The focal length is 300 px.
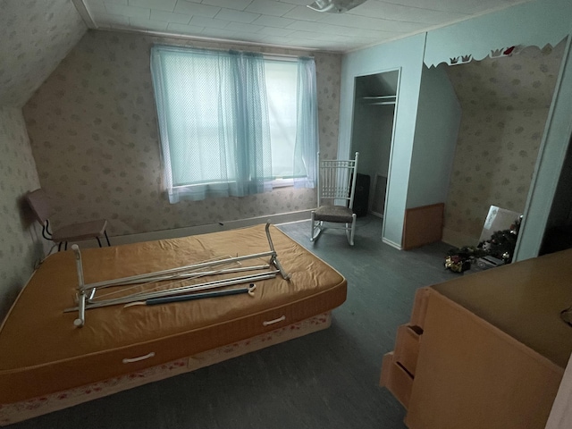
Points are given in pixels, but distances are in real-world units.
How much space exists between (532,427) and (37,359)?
1.91m

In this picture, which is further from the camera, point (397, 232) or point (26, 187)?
point (397, 232)

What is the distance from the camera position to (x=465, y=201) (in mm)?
3510

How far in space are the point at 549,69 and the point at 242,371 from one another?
3.33m

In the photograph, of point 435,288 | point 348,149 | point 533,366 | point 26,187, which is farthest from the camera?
point 348,149

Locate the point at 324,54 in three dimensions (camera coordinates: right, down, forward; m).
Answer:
(0.52, -2.15, 3.99)

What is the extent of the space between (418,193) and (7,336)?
3601 mm

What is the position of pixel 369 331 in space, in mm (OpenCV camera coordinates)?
(610, 852, 2162)

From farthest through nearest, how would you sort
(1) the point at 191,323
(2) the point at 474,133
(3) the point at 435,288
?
(2) the point at 474,133, (1) the point at 191,323, (3) the point at 435,288

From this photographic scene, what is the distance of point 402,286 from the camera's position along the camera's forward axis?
275 centimetres

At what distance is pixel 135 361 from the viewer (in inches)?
59.0

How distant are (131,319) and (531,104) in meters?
3.76

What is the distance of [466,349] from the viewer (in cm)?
103

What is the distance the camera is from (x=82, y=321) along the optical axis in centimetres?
157

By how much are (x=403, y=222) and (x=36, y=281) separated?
335cm

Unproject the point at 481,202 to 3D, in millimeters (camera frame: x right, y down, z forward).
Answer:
(2217, -137, 3361)

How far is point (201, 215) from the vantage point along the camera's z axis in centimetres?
383

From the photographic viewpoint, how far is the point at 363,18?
8.32 feet

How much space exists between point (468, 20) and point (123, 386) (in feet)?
12.0

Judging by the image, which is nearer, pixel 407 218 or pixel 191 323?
pixel 191 323

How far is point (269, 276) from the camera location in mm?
2078

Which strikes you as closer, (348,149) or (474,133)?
(474,133)

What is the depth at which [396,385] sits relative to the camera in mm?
1426
